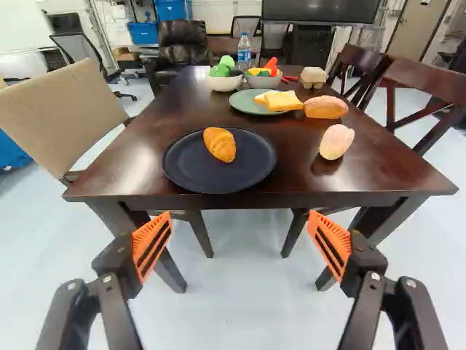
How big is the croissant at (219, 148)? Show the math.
Physical span ≈ 7.6 cm
Edge pixels: (219, 127), (219, 160)
Span in the image = 160 - 127 = 33 px
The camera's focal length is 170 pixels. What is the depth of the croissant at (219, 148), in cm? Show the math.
Depth = focal length × physical span / span in the image = 170 × 7.6 / 33 = 39.2 cm
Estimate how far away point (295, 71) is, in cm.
105.5
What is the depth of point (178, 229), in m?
1.076
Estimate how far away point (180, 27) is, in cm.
242.5
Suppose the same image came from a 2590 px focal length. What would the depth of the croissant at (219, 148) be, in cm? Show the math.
Depth = focal length × physical span / span in the image = 2590 × 7.6 / 33 = 596.5 cm
